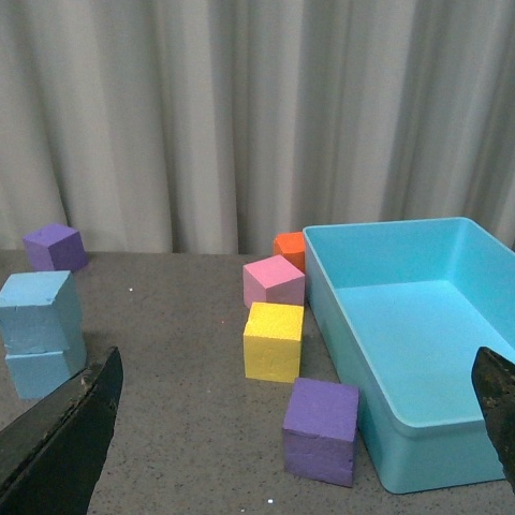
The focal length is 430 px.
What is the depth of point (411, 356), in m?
0.499
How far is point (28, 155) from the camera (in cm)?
63.8
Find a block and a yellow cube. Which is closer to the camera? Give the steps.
Block: at (321, 418), depth: about 35.5 cm
Yellow cube: at (273, 329), depth: about 44.7 cm
Depths: 35.5 < 44.7
Closer: block
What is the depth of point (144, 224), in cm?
69.9
